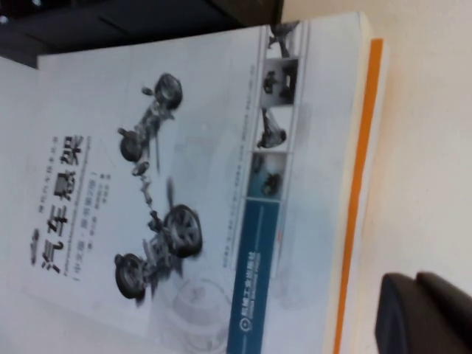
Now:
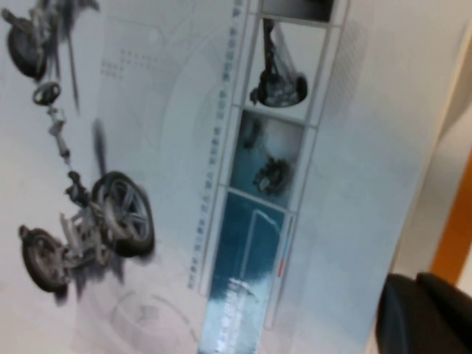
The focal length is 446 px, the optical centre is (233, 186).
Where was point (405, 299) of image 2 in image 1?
on the gripper
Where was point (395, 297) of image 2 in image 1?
on the gripper
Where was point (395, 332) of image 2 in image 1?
on the gripper
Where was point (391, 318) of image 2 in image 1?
on the gripper
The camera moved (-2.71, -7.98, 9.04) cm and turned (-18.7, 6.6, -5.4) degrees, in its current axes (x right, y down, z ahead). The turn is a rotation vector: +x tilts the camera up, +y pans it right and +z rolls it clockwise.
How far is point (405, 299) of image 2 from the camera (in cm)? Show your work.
Same point in image 1: it moves with the camera, so can't triangulate
Depth ~ 10.0 cm
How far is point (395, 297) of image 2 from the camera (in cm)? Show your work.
Same point in image 1: it moves with the camera, so can't triangulate
Depth ~ 10.4 cm
